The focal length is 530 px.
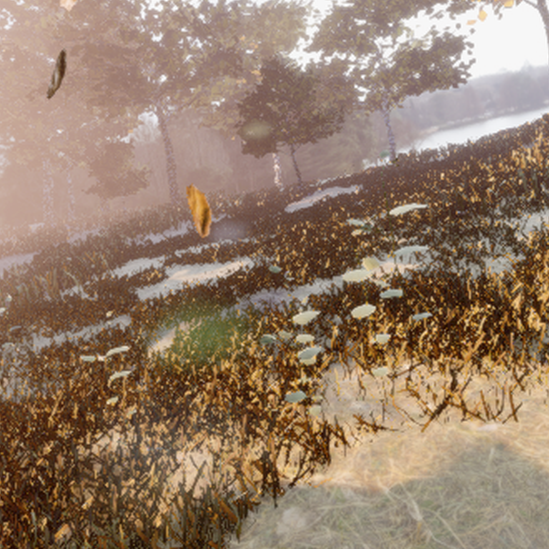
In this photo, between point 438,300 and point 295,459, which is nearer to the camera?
point 295,459

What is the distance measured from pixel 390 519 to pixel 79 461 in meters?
3.51

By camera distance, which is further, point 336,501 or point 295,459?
point 295,459

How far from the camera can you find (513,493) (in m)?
5.34

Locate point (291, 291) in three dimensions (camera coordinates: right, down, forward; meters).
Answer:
(0.38, 0.30, 12.93)

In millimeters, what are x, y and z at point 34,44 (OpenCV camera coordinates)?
(-28257, -26983, 57000)

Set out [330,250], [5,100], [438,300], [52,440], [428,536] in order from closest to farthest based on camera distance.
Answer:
[428,536] → [52,440] → [438,300] → [330,250] → [5,100]

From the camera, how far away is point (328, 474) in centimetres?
593

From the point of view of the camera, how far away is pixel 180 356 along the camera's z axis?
9371 millimetres

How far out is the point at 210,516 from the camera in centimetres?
528

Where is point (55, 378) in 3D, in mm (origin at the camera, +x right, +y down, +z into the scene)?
(-4230, 1896, 10553)

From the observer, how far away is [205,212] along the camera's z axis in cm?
292

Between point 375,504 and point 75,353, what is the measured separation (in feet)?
26.8

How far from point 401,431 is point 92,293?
13695 millimetres

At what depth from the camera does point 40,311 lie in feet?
53.2

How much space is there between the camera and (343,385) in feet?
25.2

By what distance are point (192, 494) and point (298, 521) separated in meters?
1.02

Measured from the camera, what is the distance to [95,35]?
4222 cm

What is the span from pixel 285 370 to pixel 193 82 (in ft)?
128

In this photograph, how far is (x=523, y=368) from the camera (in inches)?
286

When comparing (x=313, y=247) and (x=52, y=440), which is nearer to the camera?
(x=52, y=440)

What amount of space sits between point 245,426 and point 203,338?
4221 millimetres

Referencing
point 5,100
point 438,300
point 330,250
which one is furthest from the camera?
point 5,100
